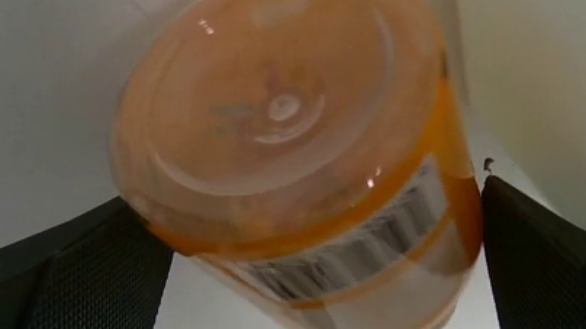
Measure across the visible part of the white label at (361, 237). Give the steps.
Real span ≈ 3.8 cm
Edges: (261, 291), (444, 193)
Span in pixels = √((444 - 261)² + (291 - 193)²) = 208 px
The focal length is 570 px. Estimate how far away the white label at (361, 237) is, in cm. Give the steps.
Depth = focal length × real span / span in pixels = 570 × 3.8 / 208 = 10.4 cm
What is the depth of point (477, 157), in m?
0.186
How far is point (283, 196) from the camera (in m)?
0.094
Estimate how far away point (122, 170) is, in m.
0.111
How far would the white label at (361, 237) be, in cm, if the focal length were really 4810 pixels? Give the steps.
Depth = focal length × real span / span in pixels = 4810 × 3.8 / 208 = 87.9 cm
